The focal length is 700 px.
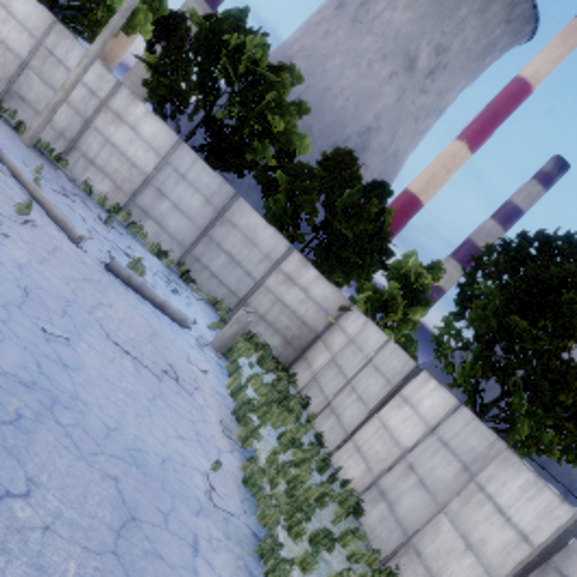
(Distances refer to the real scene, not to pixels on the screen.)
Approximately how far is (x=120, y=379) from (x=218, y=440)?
8.66ft

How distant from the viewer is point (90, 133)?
26.3m

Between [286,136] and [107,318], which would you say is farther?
[286,136]

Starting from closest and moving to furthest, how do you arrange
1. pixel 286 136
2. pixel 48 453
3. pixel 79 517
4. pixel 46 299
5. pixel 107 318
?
pixel 79 517 → pixel 48 453 → pixel 46 299 → pixel 107 318 → pixel 286 136

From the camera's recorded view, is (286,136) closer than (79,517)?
No

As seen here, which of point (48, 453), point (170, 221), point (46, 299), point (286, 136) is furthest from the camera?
point (286, 136)

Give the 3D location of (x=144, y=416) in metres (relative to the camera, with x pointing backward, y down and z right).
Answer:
(-11.21, 2.16, -2.40)

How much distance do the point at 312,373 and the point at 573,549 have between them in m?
15.4

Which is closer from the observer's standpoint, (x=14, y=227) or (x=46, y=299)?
(x=46, y=299)

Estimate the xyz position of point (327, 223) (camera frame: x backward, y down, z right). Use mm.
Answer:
(-31657, -2507, 1457)

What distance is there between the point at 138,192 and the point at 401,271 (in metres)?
10.8

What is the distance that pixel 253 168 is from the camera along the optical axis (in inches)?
1366

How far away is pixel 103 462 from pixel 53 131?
20.2 m

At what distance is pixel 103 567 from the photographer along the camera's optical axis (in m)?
6.54

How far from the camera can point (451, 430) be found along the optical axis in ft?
56.2

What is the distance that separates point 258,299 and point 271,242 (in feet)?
7.36

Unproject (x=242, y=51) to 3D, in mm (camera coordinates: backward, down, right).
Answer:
(-31865, -9619, -2215)

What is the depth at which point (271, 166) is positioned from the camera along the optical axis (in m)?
35.6

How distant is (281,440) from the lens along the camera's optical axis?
51.9 feet

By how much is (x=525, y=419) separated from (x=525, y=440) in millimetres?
681

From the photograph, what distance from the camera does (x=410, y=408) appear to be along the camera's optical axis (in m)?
19.3

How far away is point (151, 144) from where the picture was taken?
26710mm

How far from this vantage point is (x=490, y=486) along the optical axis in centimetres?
1425
